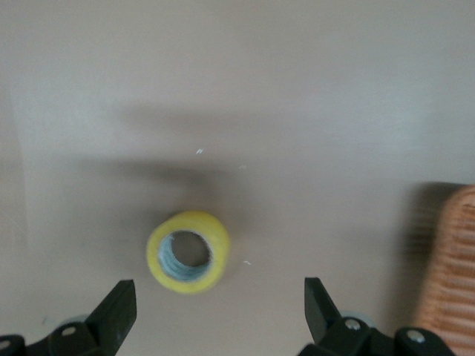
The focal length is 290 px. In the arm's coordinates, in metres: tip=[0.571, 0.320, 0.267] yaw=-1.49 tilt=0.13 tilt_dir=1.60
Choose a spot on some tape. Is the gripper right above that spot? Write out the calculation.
Tape: pixel (217, 245)
Spot straight below the gripper: (252, 201)
Offset right in the image ≈ -0.044 m
Offset up in the image ≈ -0.052 m
Image right, in the arm's axes = (cos(yaw), sin(yaw)) = (cos(-1.49), sin(-1.49)) = (0.081, -0.997)
Image up, in the arm's axes = (-sin(yaw), cos(yaw)) = (0.997, 0.081)
Move = offset right × image right + offset up × image up = -0.044 × (0.081, -0.997) + (-0.052) × (0.997, 0.081) = (-0.055, 0.040) m
Target = tip + move = (0.571, 0.320) + (-0.055, 0.040) = (0.516, 0.360) m
Distance to move = √((-0.055)² + 0.040²) = 0.068 m
Lined up (within 0.02 m)? 0.068 ≥ 0.02, so no
